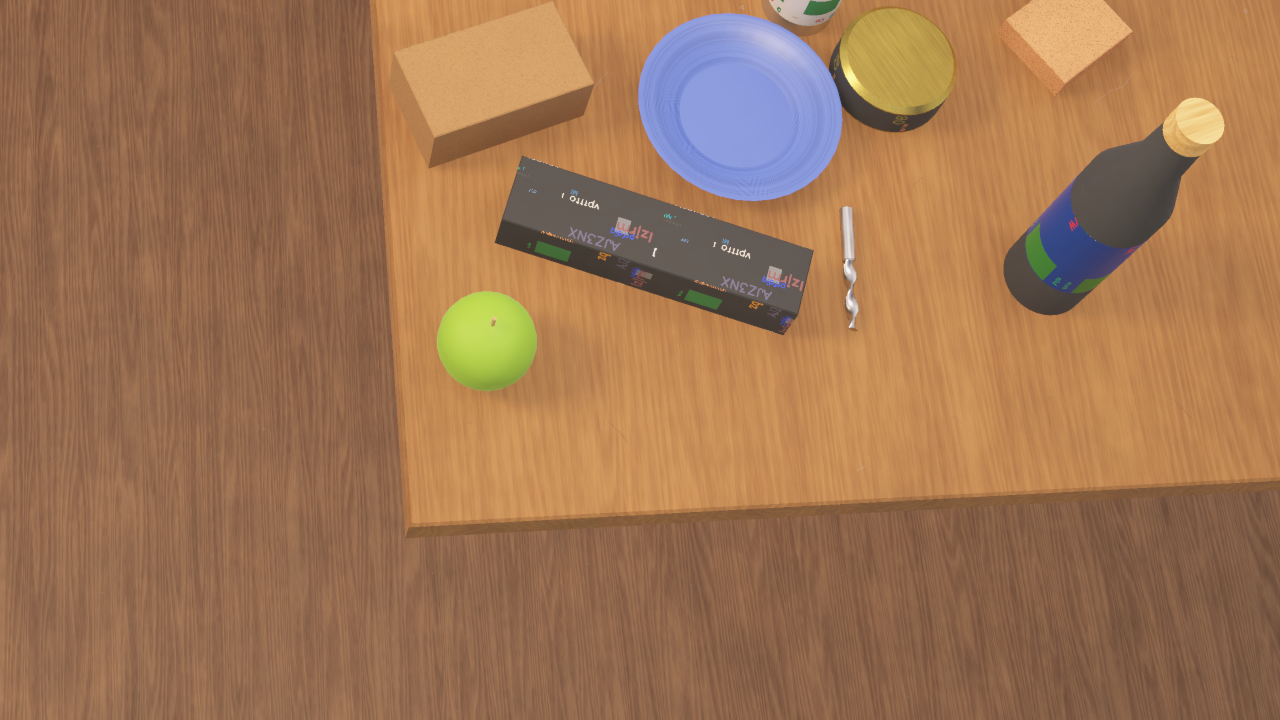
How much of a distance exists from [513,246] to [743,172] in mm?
169

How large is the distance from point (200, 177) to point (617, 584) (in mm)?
676

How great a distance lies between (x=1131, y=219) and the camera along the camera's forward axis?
1148mm

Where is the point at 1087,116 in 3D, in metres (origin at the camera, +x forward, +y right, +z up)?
(1.347, 0.322, 0.175)

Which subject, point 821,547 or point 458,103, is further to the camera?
point 821,547

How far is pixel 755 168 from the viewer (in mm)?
1273

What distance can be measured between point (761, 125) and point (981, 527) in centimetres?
104.1

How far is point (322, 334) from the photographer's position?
2.136 m

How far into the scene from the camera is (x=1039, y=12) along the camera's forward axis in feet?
4.413

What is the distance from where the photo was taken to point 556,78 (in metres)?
1.221

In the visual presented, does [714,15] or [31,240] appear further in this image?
[31,240]

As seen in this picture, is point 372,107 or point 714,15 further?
point 372,107

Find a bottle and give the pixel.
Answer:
(1108, 212)

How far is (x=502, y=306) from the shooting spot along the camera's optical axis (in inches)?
45.23

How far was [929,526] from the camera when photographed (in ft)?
7.210

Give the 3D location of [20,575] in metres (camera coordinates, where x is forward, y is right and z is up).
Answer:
(1.978, -0.655, -0.228)

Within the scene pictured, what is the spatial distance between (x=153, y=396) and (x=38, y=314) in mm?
159

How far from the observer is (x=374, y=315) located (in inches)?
84.87
